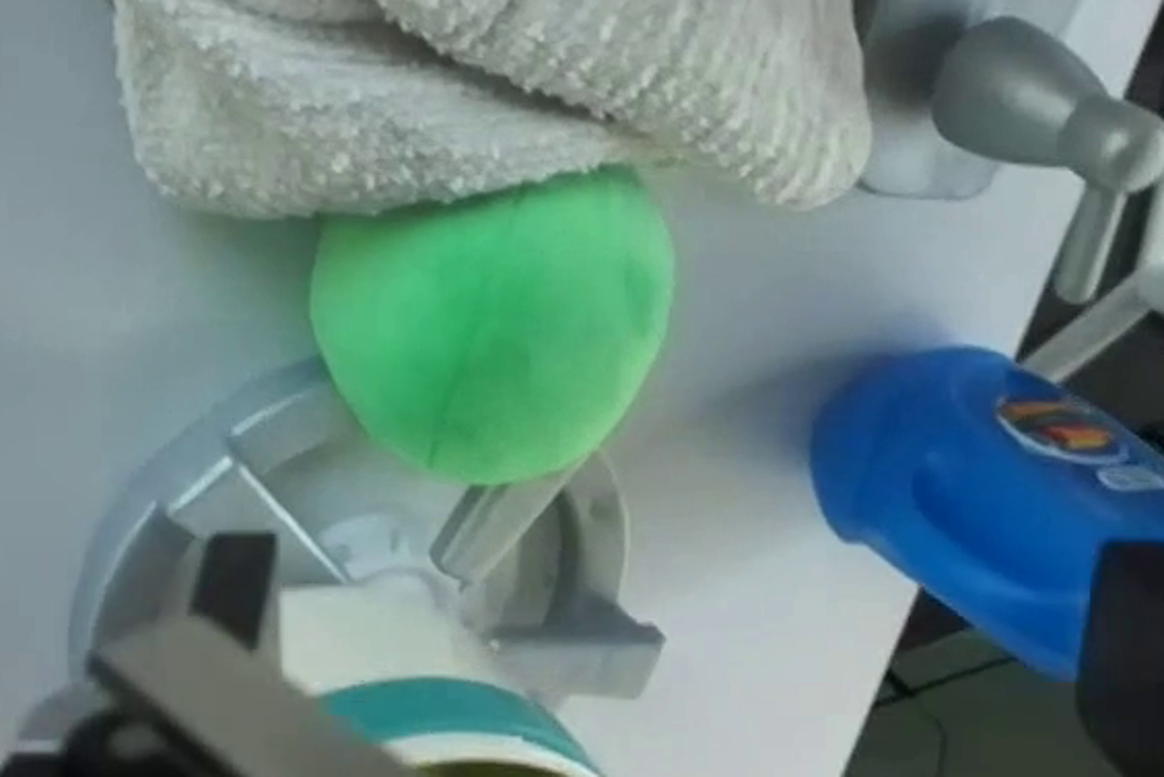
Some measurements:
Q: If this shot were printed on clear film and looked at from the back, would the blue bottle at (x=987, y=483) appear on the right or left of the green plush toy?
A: left
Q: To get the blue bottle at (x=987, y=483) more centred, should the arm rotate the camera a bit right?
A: yes
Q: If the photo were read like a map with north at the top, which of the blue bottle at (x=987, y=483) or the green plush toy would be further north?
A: the green plush toy
